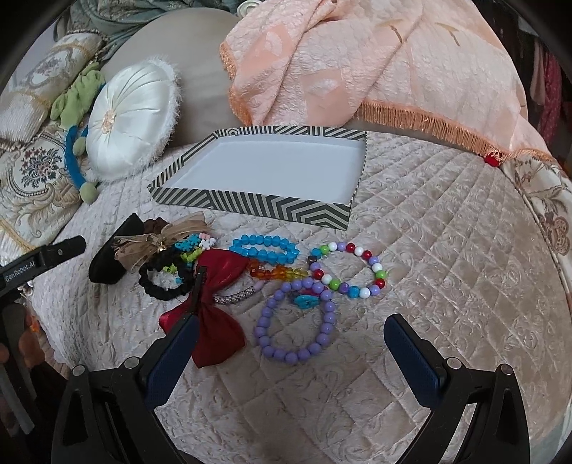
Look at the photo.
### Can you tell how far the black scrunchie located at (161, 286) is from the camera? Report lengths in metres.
0.217 m.

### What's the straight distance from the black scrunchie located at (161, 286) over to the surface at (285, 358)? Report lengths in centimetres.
16.1 cm.

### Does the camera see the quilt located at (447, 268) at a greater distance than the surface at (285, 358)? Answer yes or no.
Yes.

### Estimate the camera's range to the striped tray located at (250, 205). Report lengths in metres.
0.259 m.

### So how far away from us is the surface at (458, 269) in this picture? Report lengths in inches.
7.3 in.

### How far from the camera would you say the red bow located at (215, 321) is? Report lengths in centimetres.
16.7 cm.

